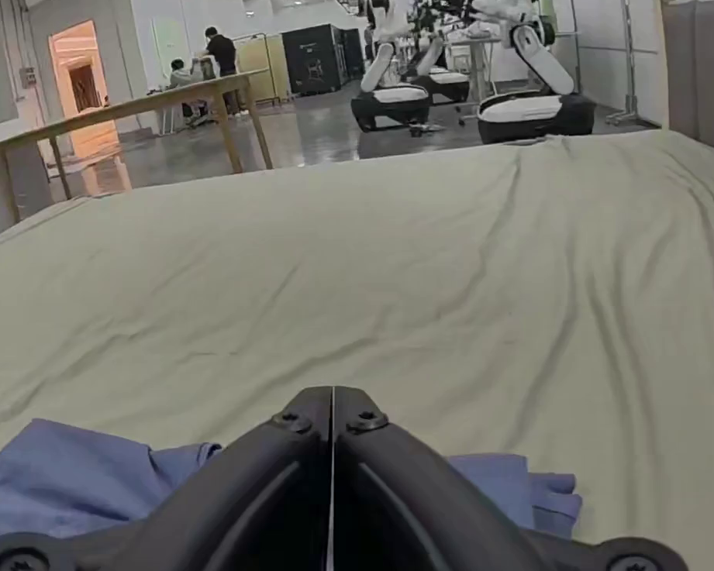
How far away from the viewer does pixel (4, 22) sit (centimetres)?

491.2 cm

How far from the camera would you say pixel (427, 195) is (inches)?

31.5 in

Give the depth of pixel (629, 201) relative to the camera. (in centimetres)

61.8 cm

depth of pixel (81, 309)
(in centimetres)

56.8 cm

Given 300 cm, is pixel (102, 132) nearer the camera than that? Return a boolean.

false

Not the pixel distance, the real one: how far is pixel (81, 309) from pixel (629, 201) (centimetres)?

86.4 cm

